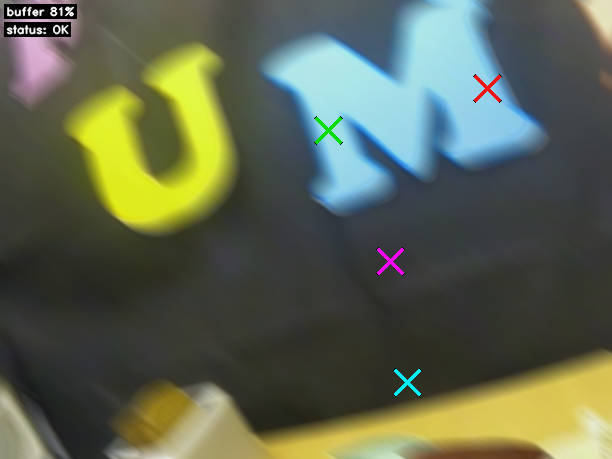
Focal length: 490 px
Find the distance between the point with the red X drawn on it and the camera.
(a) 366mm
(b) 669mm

(b) 669mm

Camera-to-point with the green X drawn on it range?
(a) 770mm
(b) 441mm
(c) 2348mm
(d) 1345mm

(a) 770mm

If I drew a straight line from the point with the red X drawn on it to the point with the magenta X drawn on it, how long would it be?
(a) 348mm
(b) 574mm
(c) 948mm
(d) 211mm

(a) 348mm

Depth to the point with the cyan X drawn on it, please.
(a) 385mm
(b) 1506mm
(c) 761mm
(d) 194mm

(c) 761mm

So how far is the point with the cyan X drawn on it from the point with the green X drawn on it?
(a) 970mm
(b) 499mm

(b) 499mm

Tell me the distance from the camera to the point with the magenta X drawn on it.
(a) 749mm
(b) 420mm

(a) 749mm

